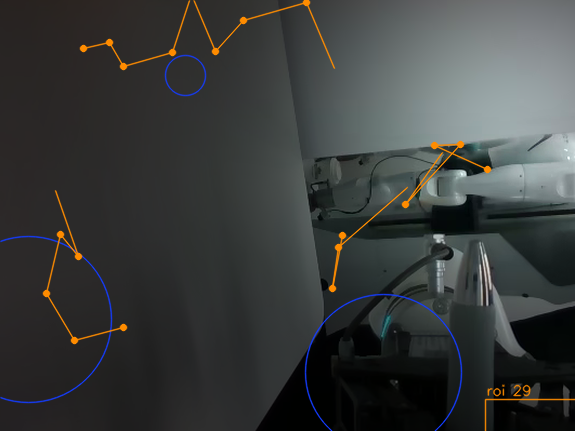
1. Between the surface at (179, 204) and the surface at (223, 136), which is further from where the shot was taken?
surface at (223, 136)
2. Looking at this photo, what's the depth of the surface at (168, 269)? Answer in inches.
18.3
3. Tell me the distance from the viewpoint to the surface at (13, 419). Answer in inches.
12.7
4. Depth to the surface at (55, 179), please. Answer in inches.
14.3
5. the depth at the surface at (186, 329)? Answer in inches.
19.1
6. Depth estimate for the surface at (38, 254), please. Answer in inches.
13.7
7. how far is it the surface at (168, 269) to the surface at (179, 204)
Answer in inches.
2.0
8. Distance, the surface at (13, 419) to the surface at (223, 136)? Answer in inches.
12.0
